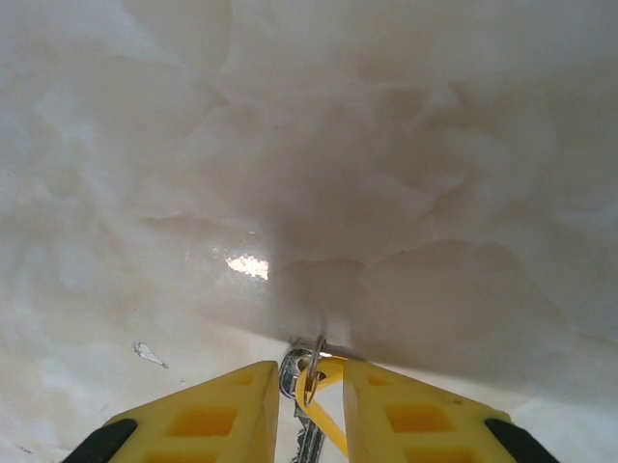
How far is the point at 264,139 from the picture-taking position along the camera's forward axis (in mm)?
86

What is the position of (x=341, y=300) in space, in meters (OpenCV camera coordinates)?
(0.008, 0.016, 0.097)

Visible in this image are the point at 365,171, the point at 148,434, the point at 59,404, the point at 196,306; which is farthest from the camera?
the point at 59,404

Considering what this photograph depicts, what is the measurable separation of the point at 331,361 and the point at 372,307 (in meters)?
0.020

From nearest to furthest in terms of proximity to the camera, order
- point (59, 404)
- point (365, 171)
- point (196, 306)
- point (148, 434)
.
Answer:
point (148, 434), point (365, 171), point (196, 306), point (59, 404)

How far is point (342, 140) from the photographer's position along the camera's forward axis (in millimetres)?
83

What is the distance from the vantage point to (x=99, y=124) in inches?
3.69

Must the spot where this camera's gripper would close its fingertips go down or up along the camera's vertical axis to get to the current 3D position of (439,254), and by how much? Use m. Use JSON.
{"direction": "up", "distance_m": 0.031}

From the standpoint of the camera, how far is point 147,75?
3.42 inches

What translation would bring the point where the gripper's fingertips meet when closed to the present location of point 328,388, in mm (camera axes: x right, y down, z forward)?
(5, 8, 14)

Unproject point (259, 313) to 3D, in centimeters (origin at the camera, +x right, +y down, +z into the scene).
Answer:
(-1.4, 2.1, 10.3)

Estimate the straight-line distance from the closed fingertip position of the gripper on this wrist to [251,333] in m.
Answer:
0.023

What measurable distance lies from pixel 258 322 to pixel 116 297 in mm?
44

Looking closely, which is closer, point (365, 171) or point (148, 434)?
point (148, 434)

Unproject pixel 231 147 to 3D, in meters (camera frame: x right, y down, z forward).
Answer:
(-0.018, -0.021, 0.089)

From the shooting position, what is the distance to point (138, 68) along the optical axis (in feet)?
0.285

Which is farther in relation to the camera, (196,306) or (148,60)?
(196,306)

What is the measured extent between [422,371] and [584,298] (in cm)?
4.1

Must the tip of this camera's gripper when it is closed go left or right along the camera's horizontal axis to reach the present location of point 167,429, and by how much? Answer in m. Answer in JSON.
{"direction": "left", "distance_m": 0.024}

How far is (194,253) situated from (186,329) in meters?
0.025

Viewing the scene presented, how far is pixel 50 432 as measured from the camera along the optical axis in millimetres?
142

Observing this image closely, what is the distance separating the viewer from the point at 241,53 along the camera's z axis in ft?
0.265

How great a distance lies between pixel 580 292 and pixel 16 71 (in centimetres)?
14.3

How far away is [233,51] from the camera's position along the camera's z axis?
0.081 metres

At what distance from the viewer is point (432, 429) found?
0.231ft

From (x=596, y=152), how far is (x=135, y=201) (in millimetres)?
105

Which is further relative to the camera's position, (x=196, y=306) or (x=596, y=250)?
(x=196, y=306)
